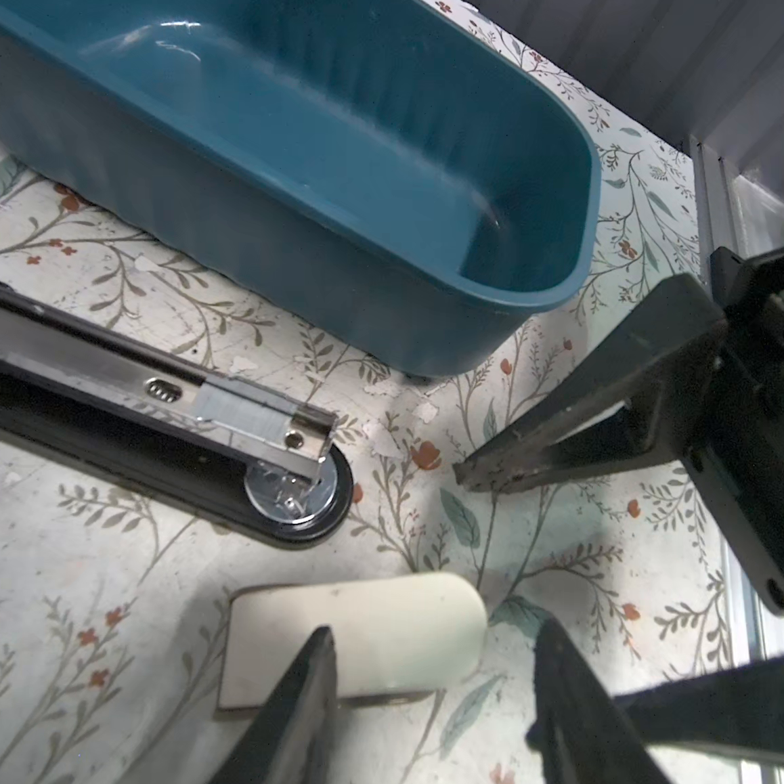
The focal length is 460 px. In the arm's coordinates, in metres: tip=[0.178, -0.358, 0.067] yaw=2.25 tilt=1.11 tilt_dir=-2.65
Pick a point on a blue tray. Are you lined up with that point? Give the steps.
Blue tray: pixel (300, 127)
Spot straight below the gripper: (422, 655)
Gap right in the picture ≈ -0.058 m
Gap up in the picture ≈ 0.234 m
Picture right, in the arm's axes = (cos(yaw), sin(yaw)) = (cos(2.25), sin(2.25)) = (-0.628, 0.778)
Picture up, in the arm's axes = (-sin(yaw), cos(yaw)) = (-0.778, -0.628)
Move = gap right * picture right + gap up * picture up = -0.058 * (-0.628, 0.778) + 0.234 * (-0.778, -0.628) = (-0.146, -0.192) m
Target = tip + move = (0.178, -0.358) + (-0.146, -0.192) = (0.032, -0.550) m
Distance to move = sqrt((-0.146)^2 + (-0.192)^2) = 0.241 m
Lined up (within 0.02 m)? 0.241 >= 0.02, so no
